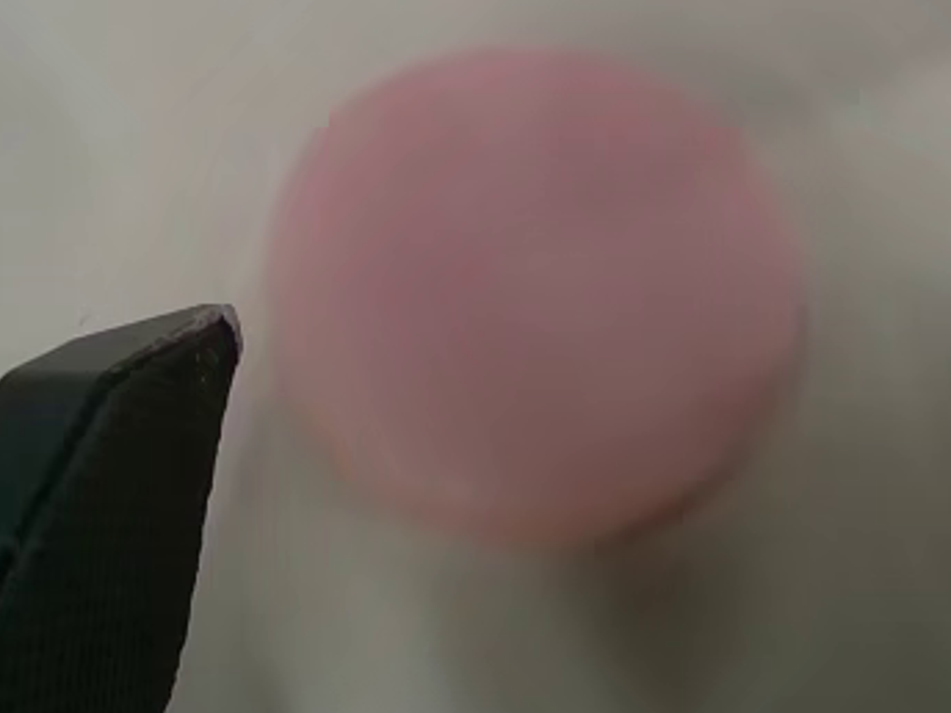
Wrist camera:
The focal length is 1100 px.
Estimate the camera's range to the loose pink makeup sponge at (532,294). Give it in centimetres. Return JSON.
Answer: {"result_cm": 10.6}
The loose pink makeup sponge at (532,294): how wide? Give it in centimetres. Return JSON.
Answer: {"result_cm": 5.3}
